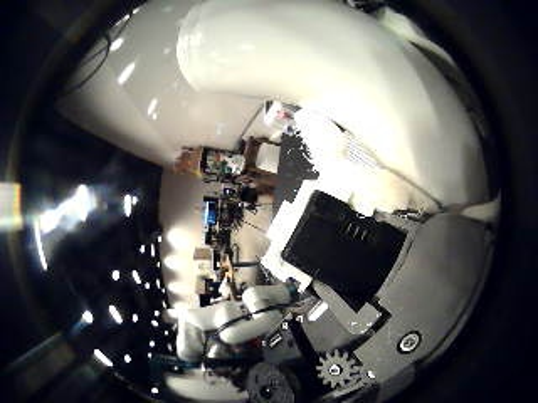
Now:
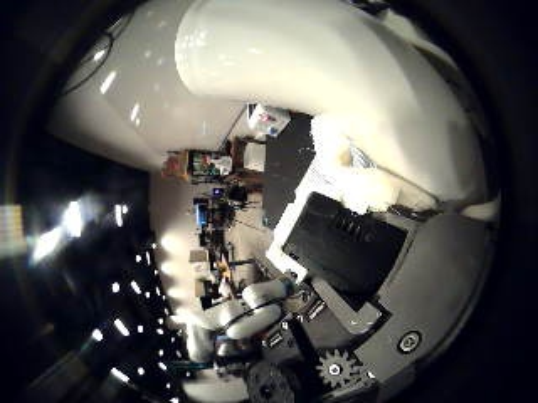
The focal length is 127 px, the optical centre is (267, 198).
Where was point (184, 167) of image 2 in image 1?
[197, 163]
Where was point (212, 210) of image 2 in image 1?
[221, 209]
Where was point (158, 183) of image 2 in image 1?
[171, 179]
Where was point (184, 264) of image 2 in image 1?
[187, 260]
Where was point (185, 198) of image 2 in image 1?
[196, 196]
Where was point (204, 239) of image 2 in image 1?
[210, 237]
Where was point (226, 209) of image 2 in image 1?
[235, 209]
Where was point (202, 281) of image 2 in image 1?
[204, 278]
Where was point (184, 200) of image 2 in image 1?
[194, 198]
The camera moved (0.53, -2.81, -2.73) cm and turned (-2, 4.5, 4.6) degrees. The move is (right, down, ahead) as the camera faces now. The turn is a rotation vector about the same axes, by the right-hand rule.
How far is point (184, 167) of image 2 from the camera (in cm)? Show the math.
Same point in image 1: (197, 163)
Lens distortion: too large to triangulate
Estimated depth ~ 194.2 cm
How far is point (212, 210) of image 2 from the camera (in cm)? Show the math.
Same point in image 1: (221, 209)
Lens distortion: small
Without the rotation = (221, 209) rotated by (2, -4.5, -4.6) degrees = (210, 209)
Shift in x = 210 - 212 = -2 px, too small to triangulate
Estimated depth ~ 464.8 cm
